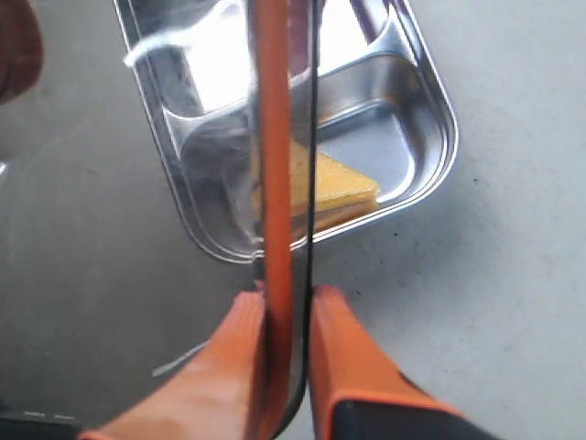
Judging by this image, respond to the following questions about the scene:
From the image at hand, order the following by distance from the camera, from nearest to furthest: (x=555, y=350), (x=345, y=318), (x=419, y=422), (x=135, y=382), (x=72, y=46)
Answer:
1. (x=419, y=422)
2. (x=345, y=318)
3. (x=555, y=350)
4. (x=135, y=382)
5. (x=72, y=46)

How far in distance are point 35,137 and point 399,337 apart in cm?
28.1

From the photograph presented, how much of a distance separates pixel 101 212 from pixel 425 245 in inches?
8.41

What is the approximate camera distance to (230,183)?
11.57 inches

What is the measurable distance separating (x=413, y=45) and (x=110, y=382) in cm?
27.5

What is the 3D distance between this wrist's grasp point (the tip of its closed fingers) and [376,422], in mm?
59

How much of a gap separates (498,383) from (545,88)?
0.178 m

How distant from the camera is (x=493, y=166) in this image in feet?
0.909

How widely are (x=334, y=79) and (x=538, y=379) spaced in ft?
0.677

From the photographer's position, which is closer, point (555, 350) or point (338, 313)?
point (338, 313)

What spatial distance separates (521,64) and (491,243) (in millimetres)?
113

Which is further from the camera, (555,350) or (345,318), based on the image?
(555,350)

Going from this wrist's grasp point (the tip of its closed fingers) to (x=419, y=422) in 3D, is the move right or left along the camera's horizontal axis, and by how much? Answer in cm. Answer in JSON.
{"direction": "right", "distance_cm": 1.8}

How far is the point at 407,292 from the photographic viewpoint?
0.273 metres

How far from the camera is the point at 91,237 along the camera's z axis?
1.005 ft

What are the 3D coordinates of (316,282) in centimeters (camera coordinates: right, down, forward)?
(1.5, 5.1, 28.3)

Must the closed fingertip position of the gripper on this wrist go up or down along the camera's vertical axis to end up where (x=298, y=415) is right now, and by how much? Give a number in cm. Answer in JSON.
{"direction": "down", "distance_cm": 9.6}

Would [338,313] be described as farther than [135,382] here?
No

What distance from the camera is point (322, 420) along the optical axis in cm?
9.3

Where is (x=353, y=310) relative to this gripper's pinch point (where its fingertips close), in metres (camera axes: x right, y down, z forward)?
(0.039, 0.035, 0.157)

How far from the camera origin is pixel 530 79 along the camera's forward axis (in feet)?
0.923

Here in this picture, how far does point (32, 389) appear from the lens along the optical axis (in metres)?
0.301

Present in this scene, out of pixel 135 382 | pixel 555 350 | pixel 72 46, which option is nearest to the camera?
pixel 555 350

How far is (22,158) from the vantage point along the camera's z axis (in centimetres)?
32.4

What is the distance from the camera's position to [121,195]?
305mm

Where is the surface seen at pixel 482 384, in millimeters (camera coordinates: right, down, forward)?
(109, 104, 259)

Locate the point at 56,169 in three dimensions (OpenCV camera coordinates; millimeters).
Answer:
(-164, -22, 317)
